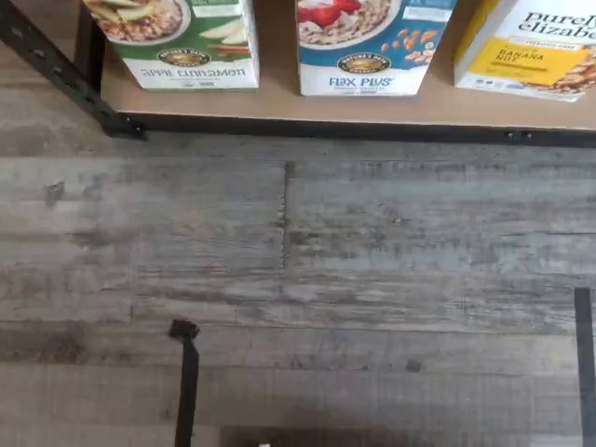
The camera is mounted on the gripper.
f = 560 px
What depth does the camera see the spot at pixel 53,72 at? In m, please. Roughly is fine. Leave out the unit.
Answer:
0.50
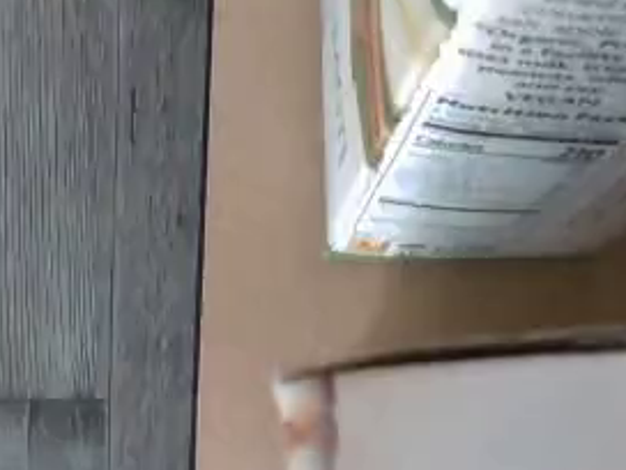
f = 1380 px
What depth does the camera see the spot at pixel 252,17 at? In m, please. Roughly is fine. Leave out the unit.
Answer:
0.34
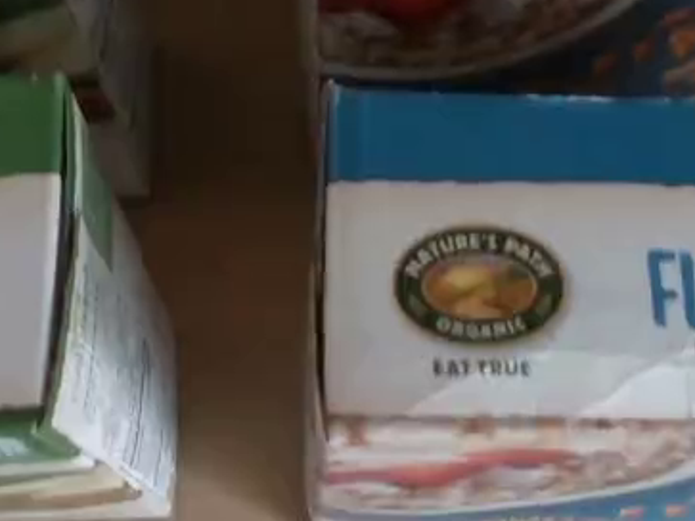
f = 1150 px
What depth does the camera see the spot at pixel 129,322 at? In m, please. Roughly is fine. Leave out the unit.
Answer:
0.27
